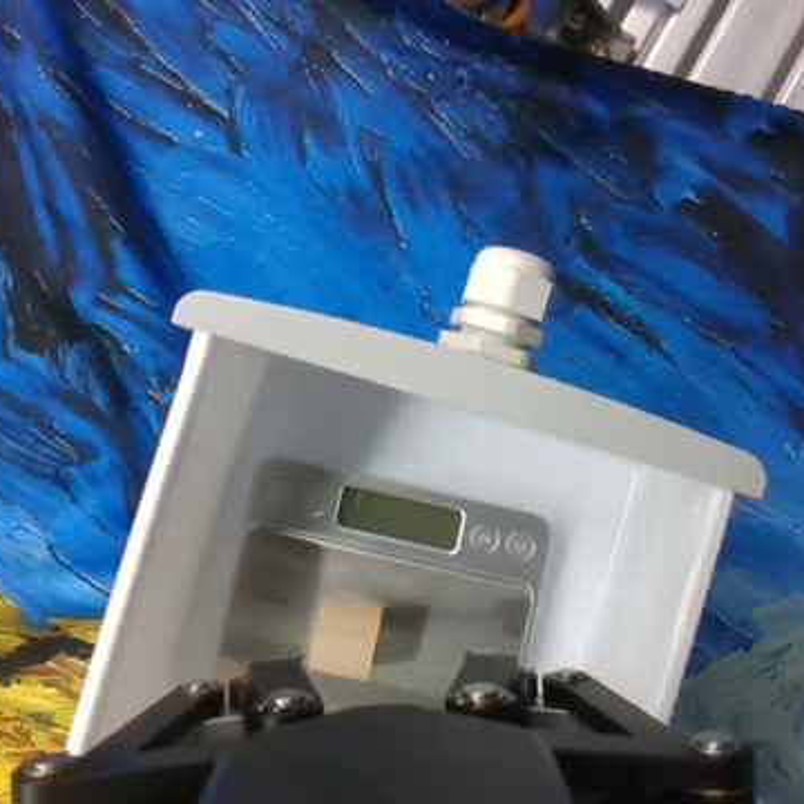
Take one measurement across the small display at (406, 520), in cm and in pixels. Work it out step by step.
Physical span ≈ 4.1 cm
Opposite edges: (341, 505), (458, 532)
Span in pixels = √((458 - 341)² + (532 - 505)²) = 120 px
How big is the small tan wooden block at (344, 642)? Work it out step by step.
Physical span ≈ 2.7 cm
Opposite edges: (337, 675), (355, 595)
Span in pixels = √((355 - 337)² + (675 - 595)²) = 82 px
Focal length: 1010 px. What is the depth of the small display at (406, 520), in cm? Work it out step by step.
Depth = focal length × physical span / span in pixels = 1010 × 4.1 / 120 = 34.5 cm
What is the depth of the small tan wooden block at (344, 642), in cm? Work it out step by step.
Depth = focal length × physical span / span in pixels = 1010 × 2.7 / 82 = 33.3 cm
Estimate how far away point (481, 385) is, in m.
0.274
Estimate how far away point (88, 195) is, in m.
0.443
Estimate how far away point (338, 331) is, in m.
0.276
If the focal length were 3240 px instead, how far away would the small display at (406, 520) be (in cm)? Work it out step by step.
Depth = focal length × physical span / span in pixels = 3240 × 4.1 / 120 = 110.7 cm
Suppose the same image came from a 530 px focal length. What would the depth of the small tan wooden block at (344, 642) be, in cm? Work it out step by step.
Depth = focal length × physical span / span in pixels = 530 × 2.7 / 82 = 17.5 cm
